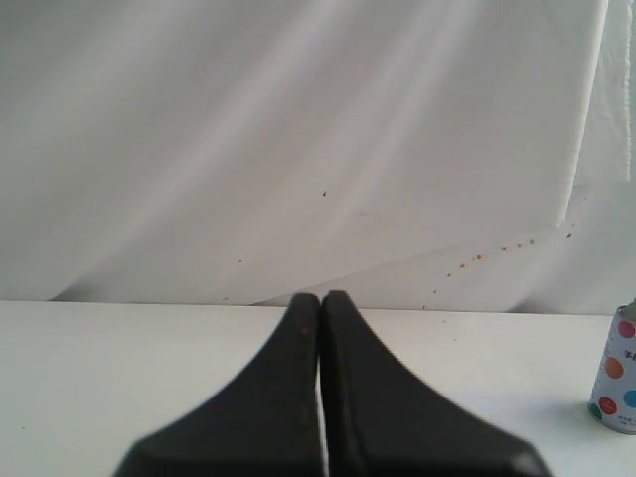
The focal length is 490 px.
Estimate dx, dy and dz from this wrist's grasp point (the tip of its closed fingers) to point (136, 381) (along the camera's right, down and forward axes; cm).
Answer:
(-21.2, 16.1, 45.8)

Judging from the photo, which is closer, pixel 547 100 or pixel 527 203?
pixel 547 100

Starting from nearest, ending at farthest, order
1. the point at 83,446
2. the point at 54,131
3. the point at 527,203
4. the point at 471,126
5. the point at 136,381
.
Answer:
the point at 83,446 → the point at 136,381 → the point at 54,131 → the point at 471,126 → the point at 527,203

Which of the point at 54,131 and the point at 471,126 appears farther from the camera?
the point at 471,126

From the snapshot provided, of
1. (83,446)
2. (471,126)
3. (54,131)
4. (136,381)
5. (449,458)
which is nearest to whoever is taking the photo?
(449,458)

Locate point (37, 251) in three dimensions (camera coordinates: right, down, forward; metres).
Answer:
(-0.403, 0.051, 0.714)

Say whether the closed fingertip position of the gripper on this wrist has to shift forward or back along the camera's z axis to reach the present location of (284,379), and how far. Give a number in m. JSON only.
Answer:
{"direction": "back", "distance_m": 0.043}

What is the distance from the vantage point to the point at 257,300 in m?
0.785

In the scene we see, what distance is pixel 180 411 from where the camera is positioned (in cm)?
53.4

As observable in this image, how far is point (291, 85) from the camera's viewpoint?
652 millimetres

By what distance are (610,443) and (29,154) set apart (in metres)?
0.786

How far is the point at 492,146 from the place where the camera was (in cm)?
71.4

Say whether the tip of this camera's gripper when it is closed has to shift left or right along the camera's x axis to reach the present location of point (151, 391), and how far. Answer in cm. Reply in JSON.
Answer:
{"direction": "left", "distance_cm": 18.9}

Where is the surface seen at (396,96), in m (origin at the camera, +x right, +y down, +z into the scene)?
(0.110, -0.164, 0.673)

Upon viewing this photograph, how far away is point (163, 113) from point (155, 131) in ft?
0.090

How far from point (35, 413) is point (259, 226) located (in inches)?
14.06

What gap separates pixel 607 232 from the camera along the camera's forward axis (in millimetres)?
821

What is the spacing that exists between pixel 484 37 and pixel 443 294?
0.408 meters

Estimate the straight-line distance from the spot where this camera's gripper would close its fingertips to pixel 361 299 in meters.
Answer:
0.702

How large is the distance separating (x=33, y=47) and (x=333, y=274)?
510mm

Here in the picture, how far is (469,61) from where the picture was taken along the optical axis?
0.664 meters

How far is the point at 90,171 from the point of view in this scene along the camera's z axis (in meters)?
0.673

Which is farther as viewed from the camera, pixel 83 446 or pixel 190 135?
pixel 190 135

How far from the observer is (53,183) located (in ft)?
2.212

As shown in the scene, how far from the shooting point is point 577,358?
72.2 cm

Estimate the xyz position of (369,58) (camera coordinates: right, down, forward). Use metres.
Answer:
(0.070, -0.209, 0.648)

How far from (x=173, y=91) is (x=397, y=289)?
0.461 metres
